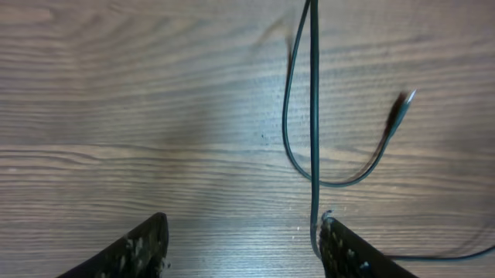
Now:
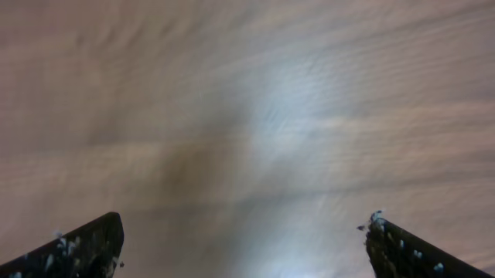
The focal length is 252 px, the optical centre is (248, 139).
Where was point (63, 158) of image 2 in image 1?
[11, 154]
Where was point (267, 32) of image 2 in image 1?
[265, 51]
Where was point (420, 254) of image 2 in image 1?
on the gripper
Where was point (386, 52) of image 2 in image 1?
[378, 91]
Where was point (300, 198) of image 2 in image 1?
[274, 227]
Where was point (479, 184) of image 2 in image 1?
[444, 230]
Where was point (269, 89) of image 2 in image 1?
[258, 110]
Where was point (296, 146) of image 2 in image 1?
[277, 173]
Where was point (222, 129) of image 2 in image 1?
[202, 145]
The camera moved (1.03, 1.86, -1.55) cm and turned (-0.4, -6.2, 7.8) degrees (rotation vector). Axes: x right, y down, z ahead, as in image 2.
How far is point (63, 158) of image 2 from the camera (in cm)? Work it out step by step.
Same point in image 1: (11, 154)
Lens distortion: small
Without the rotation = (11, 154) rotated by (0.4, 6.2, -7.8) degrees = (61, 178)
Parallax in y = 178 - 158 = 20 px
Pixels from centre = 178 - 139 = 39 px
Depth = (focal length · move down - pixels from centre · move ahead) / parallax = (252 · 1.86 - 39 · (-1.55)) / 20 = (468.72 - (-60.45)) / 20 = 529.17 / 20 = 26.5 cm
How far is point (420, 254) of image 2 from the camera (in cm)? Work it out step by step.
Same point in image 1: it moves with the camera, so can't triangulate
Depth ≈ 6.7 cm
